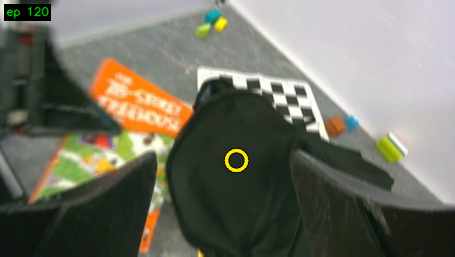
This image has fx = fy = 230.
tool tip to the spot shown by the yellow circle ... 242mm
